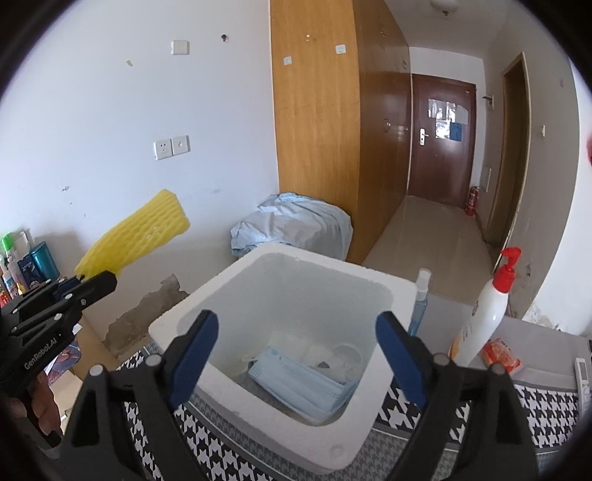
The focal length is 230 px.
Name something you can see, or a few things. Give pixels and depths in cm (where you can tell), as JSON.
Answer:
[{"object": "foam box", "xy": [255, 437]}, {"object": "sleeve", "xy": [137, 233], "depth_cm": 14.5}, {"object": "white pump bottle", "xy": [485, 311], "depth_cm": 18.9}]

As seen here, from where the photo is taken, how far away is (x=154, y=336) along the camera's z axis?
0.15 metres

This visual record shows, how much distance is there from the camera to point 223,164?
1.11m

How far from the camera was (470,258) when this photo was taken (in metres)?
1.72

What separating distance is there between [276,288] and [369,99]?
134.1 cm

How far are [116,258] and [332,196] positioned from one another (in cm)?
132.6

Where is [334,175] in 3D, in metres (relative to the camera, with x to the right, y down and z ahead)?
(0.225, -0.457, 1.293)

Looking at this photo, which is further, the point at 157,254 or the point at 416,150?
the point at 416,150

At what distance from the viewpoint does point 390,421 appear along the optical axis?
0.20 metres

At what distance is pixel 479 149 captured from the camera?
2.23 metres

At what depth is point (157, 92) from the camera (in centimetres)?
65.5

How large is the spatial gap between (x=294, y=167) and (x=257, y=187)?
0.28 meters

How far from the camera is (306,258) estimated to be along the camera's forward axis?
23.6 cm

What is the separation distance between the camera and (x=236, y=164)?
1186 mm

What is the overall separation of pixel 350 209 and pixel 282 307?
117.0 centimetres

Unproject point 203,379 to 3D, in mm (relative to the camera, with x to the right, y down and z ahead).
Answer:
(-59, 81, 119)

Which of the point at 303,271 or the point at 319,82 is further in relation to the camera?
the point at 319,82

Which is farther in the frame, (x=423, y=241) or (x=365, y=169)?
(x=423, y=241)
